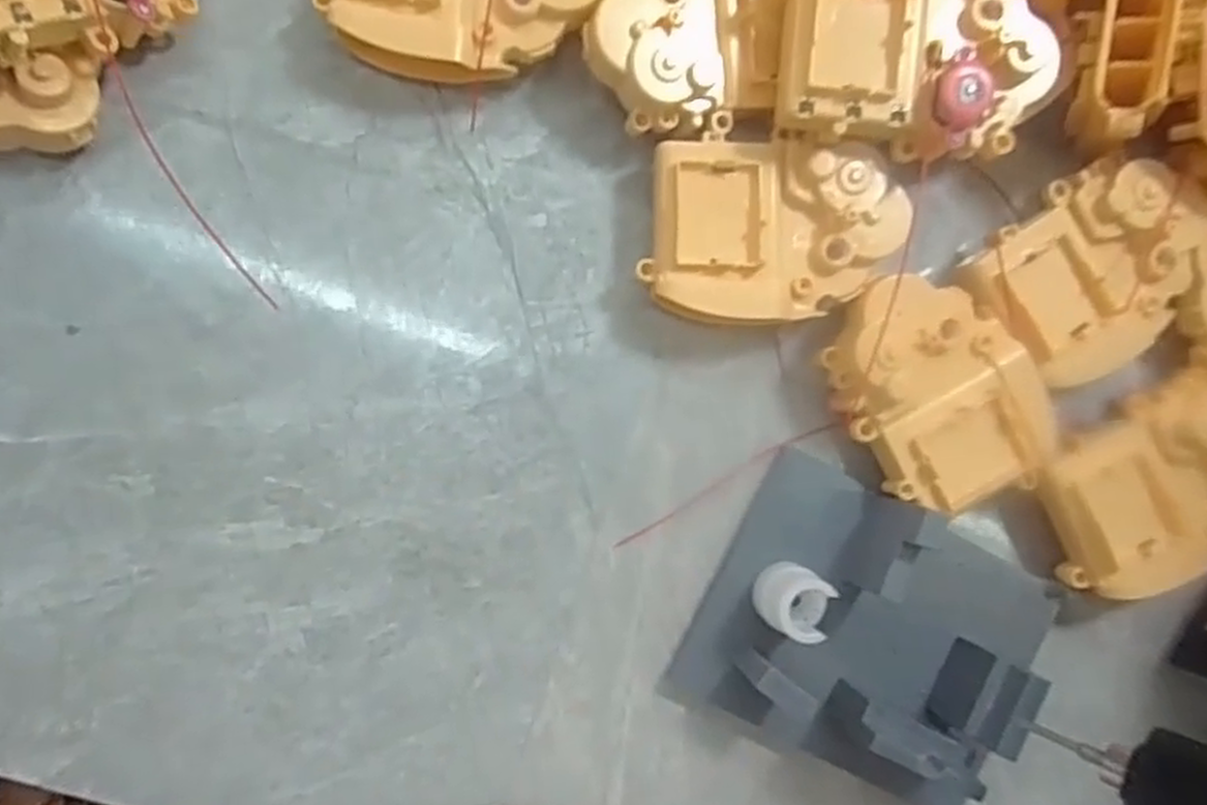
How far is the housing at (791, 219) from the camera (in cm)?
32.9
